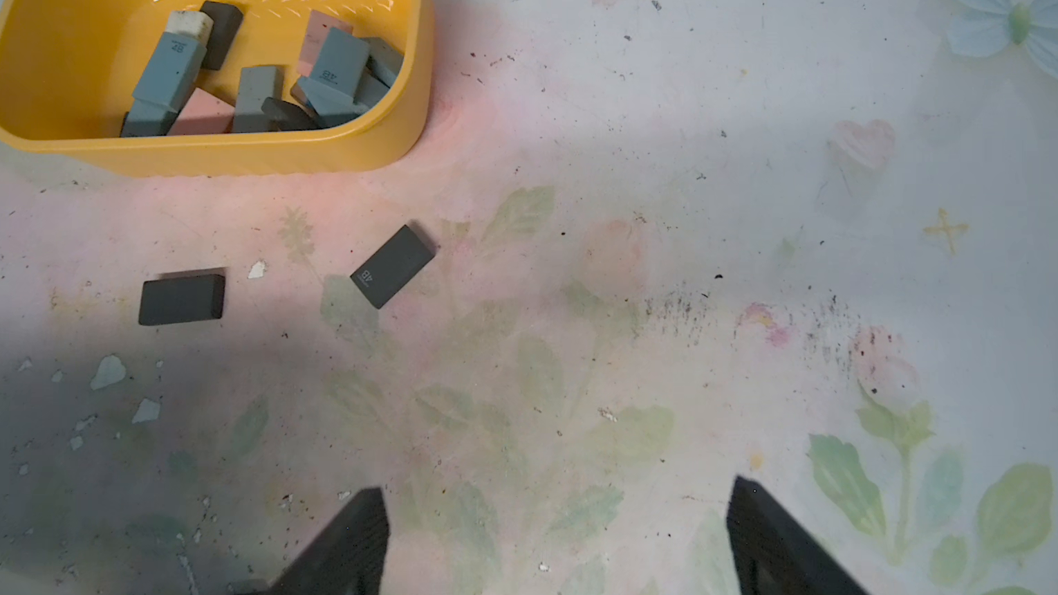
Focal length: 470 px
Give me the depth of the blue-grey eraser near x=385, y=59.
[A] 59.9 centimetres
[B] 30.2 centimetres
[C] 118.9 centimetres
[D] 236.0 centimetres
B
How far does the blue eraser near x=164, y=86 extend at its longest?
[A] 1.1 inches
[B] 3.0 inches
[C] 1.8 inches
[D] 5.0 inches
C
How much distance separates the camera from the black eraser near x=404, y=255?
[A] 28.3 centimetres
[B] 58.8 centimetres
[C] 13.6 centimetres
A
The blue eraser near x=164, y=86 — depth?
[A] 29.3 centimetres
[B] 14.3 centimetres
A
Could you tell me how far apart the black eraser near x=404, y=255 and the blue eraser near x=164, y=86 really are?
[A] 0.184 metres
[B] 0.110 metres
A
